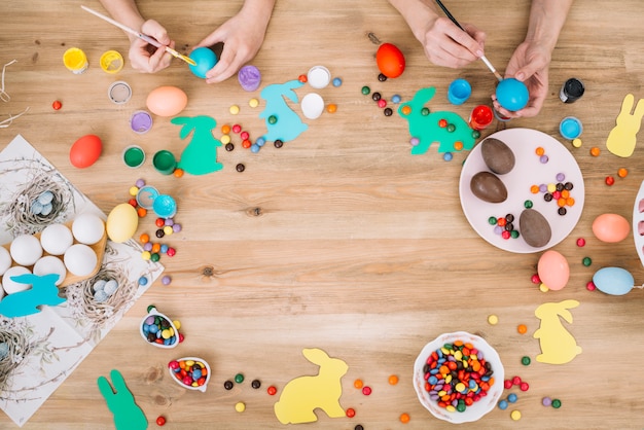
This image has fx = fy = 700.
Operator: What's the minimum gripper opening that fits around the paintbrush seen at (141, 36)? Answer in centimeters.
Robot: 0.8 cm
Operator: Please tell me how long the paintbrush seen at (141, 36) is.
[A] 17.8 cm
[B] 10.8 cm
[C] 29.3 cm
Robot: A
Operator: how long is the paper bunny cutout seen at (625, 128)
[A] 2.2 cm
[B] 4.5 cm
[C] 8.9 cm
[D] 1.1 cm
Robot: C
